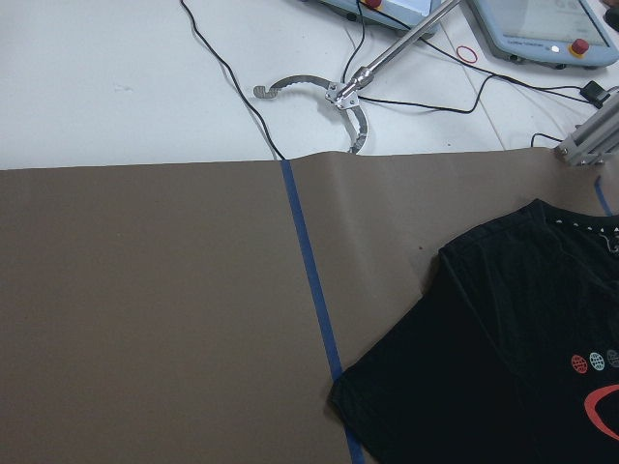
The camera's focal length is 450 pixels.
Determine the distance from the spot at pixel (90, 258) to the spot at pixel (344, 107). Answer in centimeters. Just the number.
41.4
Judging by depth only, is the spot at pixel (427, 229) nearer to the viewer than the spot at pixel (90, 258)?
nope
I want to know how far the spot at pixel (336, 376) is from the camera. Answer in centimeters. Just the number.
37.4
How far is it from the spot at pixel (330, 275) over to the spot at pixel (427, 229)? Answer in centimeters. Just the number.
12.5
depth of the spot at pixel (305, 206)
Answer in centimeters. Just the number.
44.4
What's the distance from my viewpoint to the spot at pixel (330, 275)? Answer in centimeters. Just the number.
41.6
